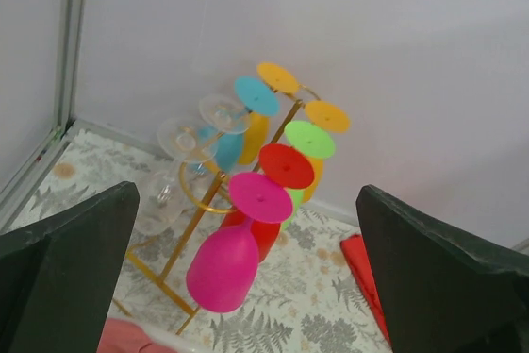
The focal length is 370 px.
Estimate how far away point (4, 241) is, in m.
0.086
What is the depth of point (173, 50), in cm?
68.9
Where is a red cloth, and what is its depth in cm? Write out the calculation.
Location: (354, 246)
Endpoints: (350, 237), (381, 330)
Span in pixels = sqrt((381 - 350)^2 + (330 - 237)^2) = 98 px
Physical span: about 20.2 cm
Depth = focal length * physical span / span in pixels = 370 * 20.2 / 98 = 76.3 cm
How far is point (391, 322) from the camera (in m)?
0.114
